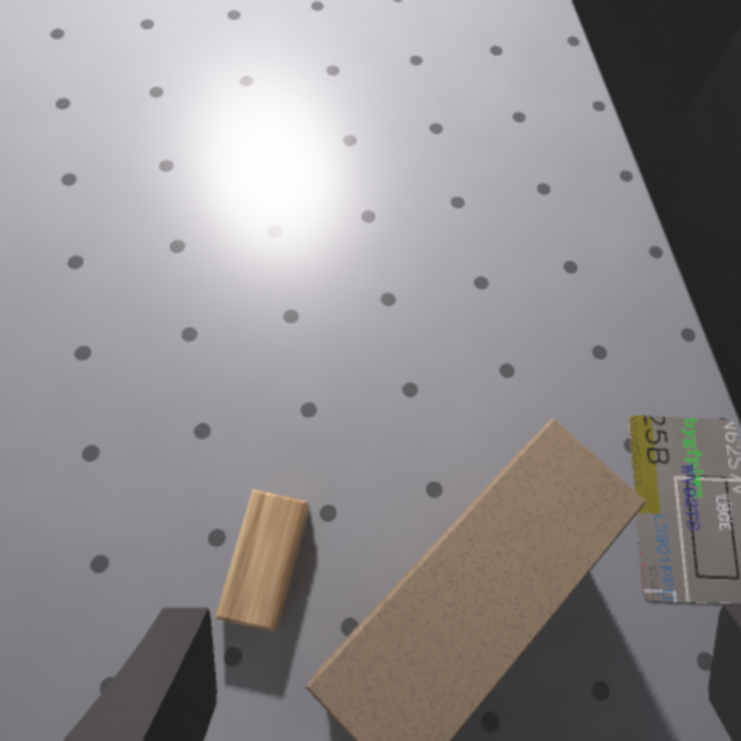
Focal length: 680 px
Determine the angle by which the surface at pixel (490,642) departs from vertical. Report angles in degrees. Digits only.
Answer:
90
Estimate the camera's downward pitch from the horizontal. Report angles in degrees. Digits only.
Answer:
70
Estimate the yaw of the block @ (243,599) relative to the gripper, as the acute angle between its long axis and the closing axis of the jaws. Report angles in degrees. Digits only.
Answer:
78
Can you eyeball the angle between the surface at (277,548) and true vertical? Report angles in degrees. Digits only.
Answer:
90
